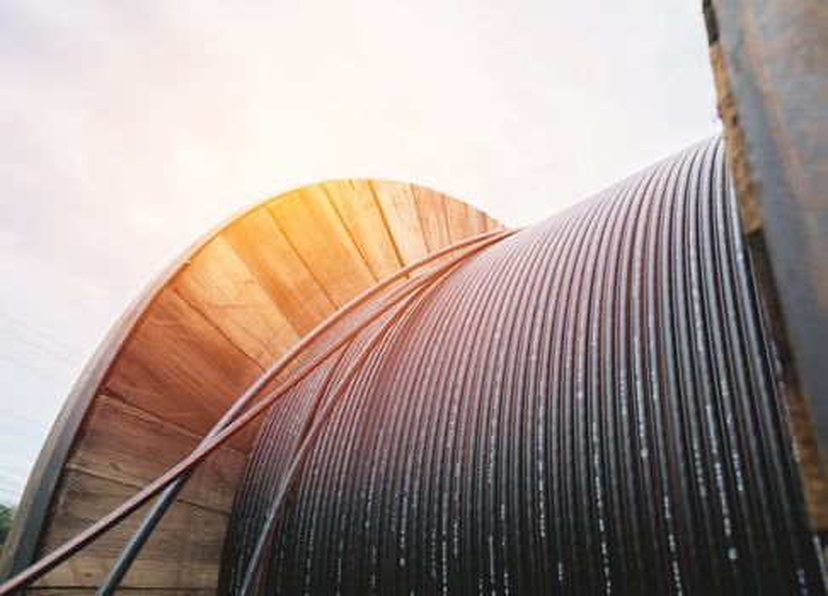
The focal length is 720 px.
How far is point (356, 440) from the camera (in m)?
1.467
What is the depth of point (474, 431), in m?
1.266
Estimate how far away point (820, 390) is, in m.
0.617
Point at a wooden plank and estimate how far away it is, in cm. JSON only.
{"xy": [161, 552], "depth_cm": 156.0}
